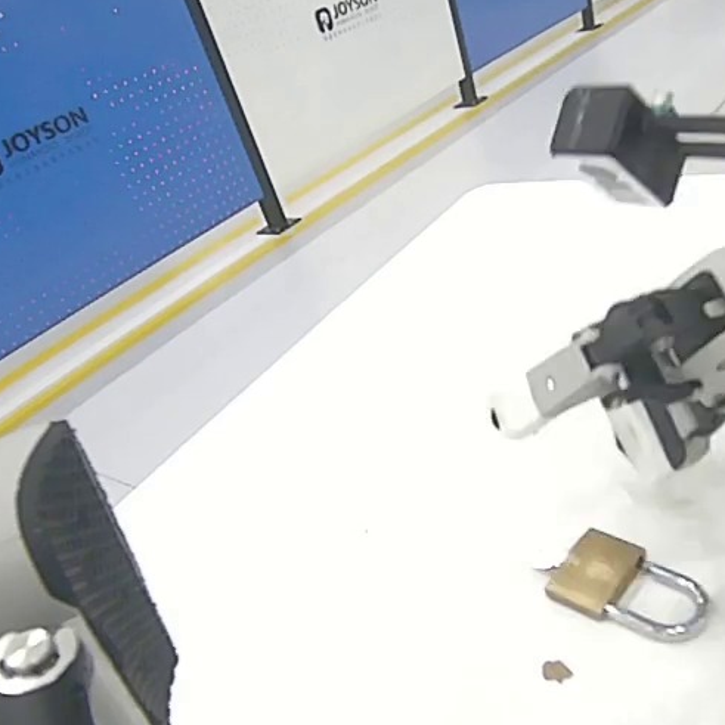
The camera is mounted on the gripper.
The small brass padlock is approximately 3.9 cm in width.
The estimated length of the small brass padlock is 7.2 cm.
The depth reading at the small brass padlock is 35.0 cm.
